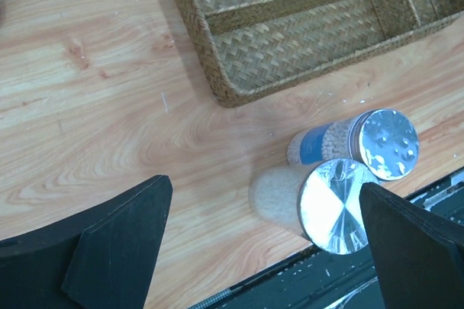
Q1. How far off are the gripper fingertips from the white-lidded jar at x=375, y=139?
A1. 0.134m

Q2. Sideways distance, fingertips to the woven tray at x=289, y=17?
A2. 0.025m right

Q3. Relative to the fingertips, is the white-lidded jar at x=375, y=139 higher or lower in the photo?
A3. higher

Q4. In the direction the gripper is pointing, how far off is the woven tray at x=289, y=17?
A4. 0.299m

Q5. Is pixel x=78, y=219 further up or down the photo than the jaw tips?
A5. down

